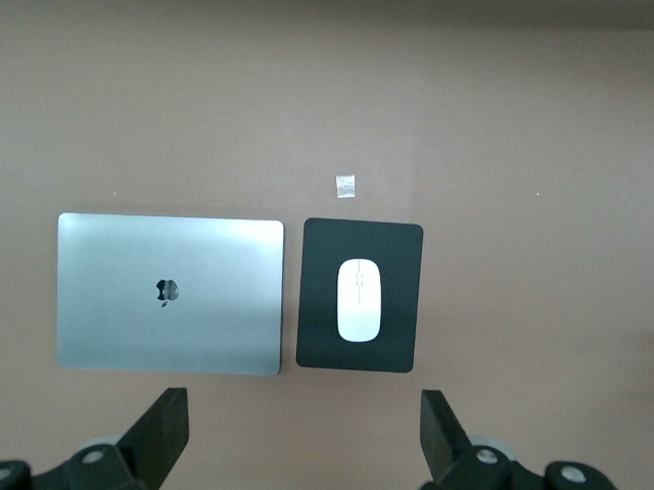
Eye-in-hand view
Question: Would tapping the silver laptop from the left move it closer to the middle of the image?
Answer: yes

Question: Along the camera's left-right direction, which way would the silver laptop have to move to get closer to the white mouse: left or right?
Answer: right

Question: On a crowded shelf, which would be harder to squeeze into a gap, the white mouse or the silver laptop?
Answer: the silver laptop

